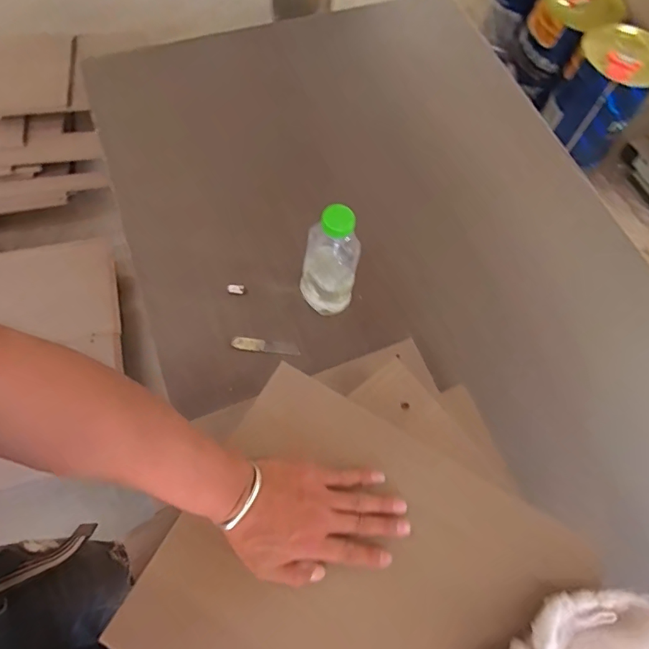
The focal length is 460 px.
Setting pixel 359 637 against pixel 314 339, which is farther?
pixel 314 339

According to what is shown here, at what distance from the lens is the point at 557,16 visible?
1415mm

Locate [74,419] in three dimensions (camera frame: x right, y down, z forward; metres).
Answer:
(-0.158, 0.060, 0.288)

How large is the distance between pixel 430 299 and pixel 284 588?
0.455 meters

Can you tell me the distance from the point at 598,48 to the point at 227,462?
1.557 m

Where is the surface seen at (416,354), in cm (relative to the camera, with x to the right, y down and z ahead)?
(14.3, 4.7, 70.6)

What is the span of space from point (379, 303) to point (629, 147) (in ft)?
4.887

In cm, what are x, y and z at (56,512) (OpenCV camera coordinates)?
(-66.1, 46.6, 112.6)

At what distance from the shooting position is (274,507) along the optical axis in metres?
0.424

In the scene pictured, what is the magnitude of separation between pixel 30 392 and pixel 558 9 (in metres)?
1.771

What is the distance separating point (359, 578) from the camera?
1.509 ft

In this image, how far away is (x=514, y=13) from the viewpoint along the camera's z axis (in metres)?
1.638

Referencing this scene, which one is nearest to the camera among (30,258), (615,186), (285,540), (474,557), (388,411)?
(285,540)

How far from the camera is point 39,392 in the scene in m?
0.262

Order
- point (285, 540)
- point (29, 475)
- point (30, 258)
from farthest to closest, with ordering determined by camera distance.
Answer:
1. point (30, 258)
2. point (29, 475)
3. point (285, 540)

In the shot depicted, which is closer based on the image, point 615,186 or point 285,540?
point 285,540

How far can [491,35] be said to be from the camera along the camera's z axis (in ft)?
5.747

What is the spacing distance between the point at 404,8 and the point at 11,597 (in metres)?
1.274

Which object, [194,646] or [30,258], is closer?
[194,646]

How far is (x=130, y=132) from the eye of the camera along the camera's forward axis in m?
0.826

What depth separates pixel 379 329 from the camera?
73.0cm

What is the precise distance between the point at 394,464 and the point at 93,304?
110.2 centimetres

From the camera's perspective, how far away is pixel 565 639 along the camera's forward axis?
15.52 inches
